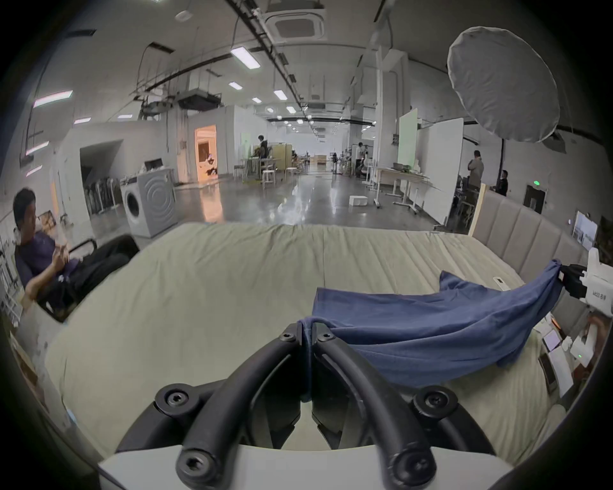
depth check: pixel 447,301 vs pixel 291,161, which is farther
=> pixel 291,161
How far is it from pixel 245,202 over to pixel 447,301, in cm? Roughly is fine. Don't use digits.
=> three hundred fifty-eight centimetres
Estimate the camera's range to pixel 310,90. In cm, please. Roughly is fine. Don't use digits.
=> five hundred sixty-three centimetres
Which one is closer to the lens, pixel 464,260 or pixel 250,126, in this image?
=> pixel 464,260
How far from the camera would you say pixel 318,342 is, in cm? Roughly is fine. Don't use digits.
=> eight centimetres
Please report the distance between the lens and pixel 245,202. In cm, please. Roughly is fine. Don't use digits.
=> three hundred forty-four centimetres
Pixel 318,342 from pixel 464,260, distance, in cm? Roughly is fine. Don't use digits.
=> ninety-five centimetres
